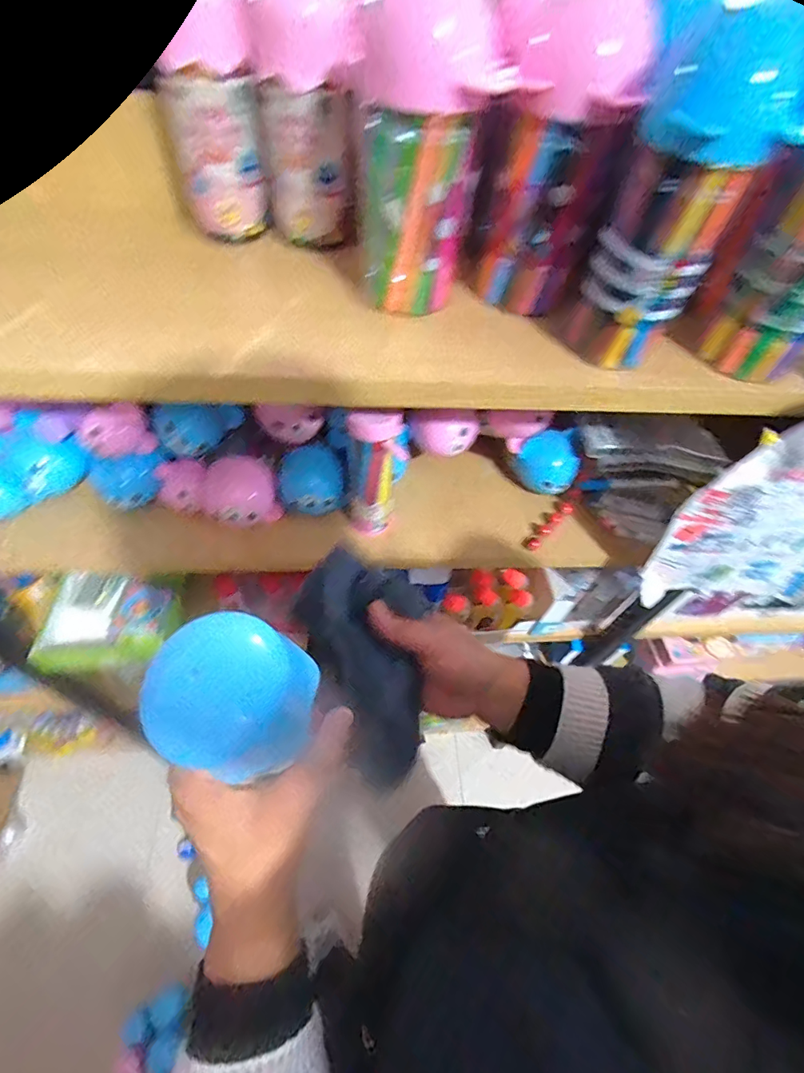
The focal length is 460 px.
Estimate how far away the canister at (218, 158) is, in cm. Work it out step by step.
Opposite edges: (202, 75), (224, 241)
True span ≈ 15.5 cm
Span in the image = √((224 - 202)² + (241 - 75)²) = 167 px
Distance = focal length × true span / span in the image = 460 × 15.5 / 167 = 42.7 cm
